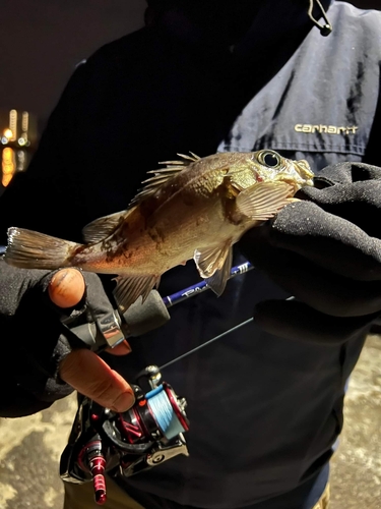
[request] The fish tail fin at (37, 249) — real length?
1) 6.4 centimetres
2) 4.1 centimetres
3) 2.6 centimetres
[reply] 2)
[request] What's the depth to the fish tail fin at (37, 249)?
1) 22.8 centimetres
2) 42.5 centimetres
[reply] 2)
